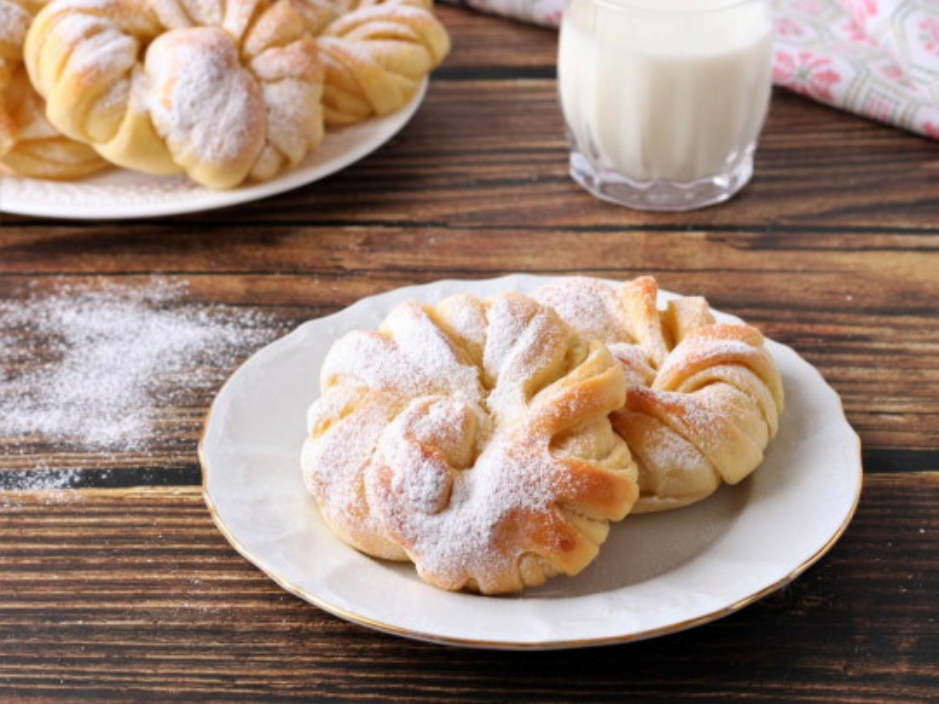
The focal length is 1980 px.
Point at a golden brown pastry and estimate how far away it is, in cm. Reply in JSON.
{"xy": [472, 443], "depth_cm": 59.2}
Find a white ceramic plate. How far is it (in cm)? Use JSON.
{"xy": [558, 609], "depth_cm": 57.8}
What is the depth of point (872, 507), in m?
0.665
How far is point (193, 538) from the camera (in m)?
0.647
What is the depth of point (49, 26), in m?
0.803
